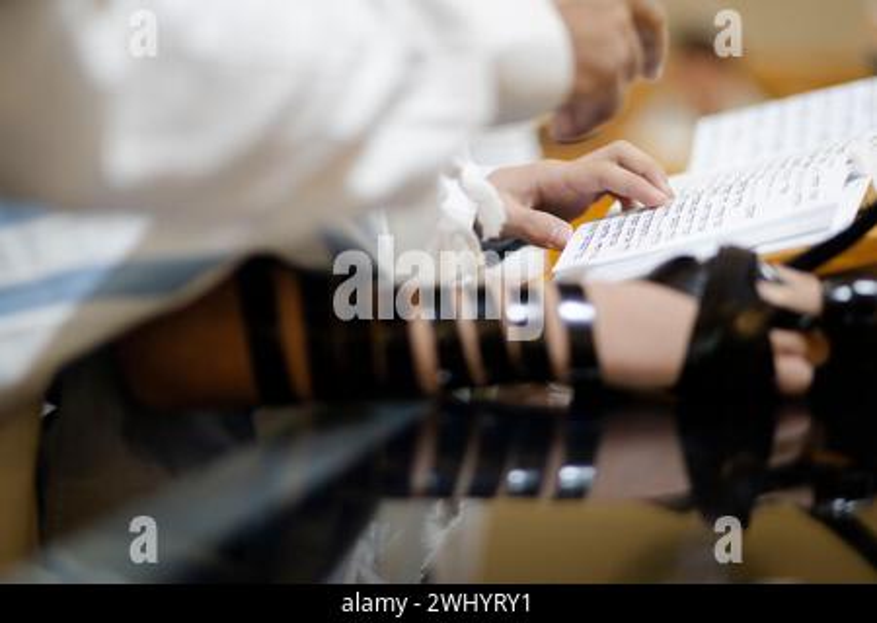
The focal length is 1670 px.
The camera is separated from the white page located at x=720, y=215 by 106 cm.
